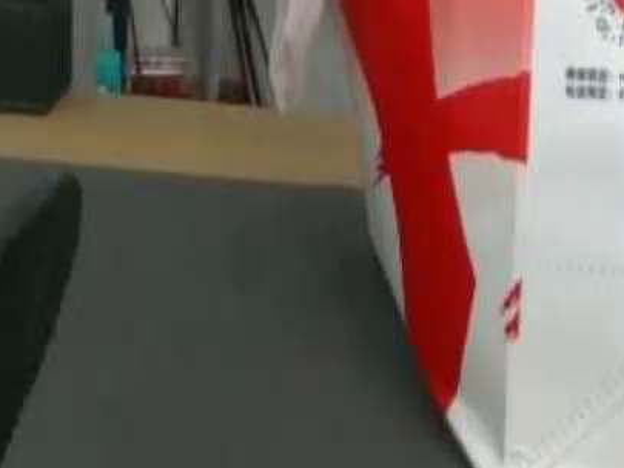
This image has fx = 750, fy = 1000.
Find the distance between point (613, 365) and the camera. I need it in mm. Answer in JSON.
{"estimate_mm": 351}
Find the distance between point (376, 223) and the camera. I need it in mm. Answer in JSON.
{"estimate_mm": 436}
Find the distance between point (91, 22) and the camera. I need it in mm. Answer in JSON.
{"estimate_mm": 1376}
Find the distance between point (404, 10) and the camera. I need it in mm. Answer in JSON.
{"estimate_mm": 360}
